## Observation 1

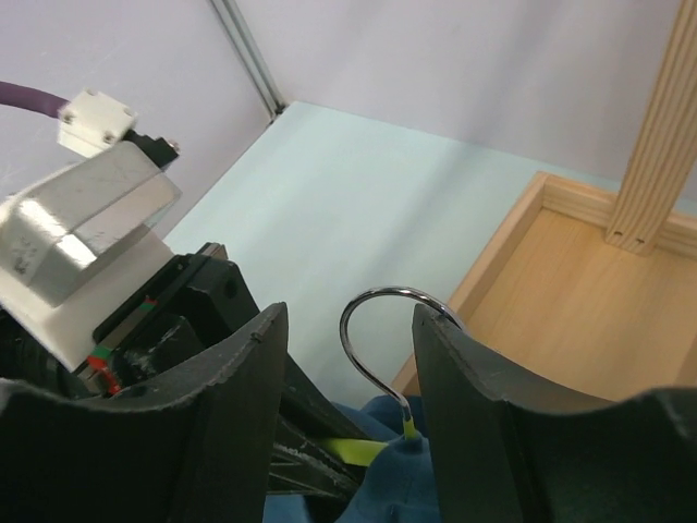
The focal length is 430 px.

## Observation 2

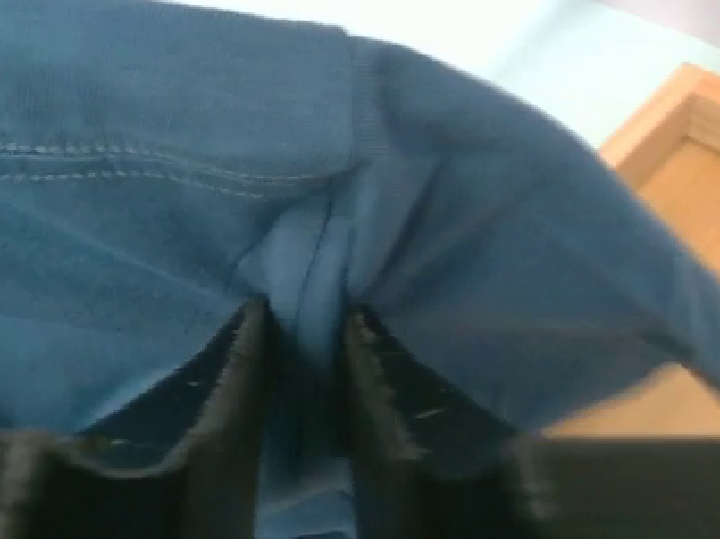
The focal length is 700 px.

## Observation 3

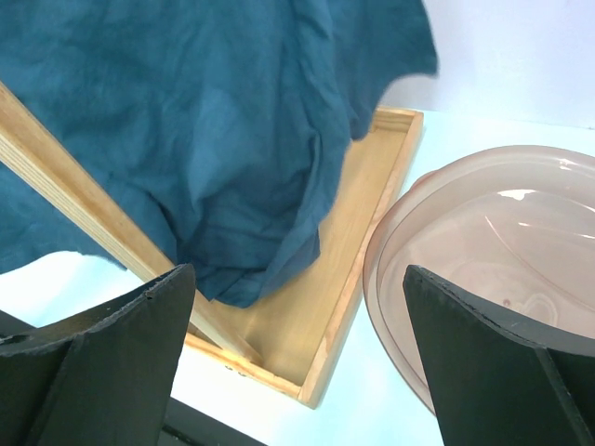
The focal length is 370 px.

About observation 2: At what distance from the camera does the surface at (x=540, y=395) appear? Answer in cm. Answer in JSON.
{"value_cm": 16.8}

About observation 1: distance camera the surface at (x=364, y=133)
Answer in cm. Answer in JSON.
{"value_cm": 71.4}

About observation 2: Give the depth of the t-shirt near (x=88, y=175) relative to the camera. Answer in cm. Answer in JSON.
{"value_cm": 13.0}

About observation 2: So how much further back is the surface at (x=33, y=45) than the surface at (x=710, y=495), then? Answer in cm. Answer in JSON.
{"value_cm": 9.2}

